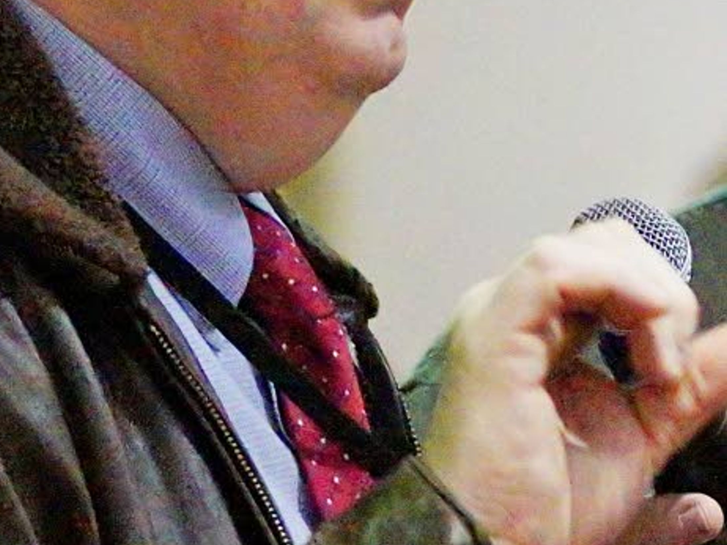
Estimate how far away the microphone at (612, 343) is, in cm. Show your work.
Edges: (596, 202), (632, 381)
True size across the line of sight ≈ 6.0 cm
Size in the image = √((632 − 596)² + (381 − 202)²) = 183 px
Focal length ≈ 14840 px
Distance = focal length × true size ÷ size in the image = 14840 × 6.0 ÷ 183 = 486.6 cm
